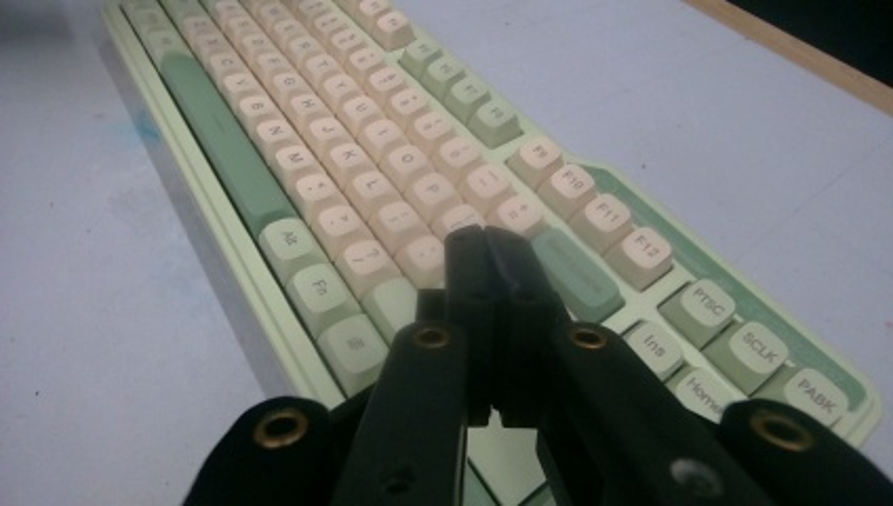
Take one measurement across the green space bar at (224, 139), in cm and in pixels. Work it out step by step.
Physical span ≈ 1.8 cm
Edges: (204, 153), (242, 129)
Apparent span = √((242 - 204)² + (153 - 129)²) = 45 px
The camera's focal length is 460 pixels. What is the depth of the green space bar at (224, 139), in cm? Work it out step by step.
Distance from the camera = focal length × physical span / apparent span = 460 × 1.8 / 45 = 18.4 cm
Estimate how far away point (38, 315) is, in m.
0.162
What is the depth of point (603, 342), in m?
0.072
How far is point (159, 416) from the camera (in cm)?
14.6
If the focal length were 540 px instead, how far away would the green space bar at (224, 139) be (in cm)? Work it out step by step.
Distance from the camera = focal length × physical span / apparent span = 540 × 1.8 / 45 = 21.6 cm
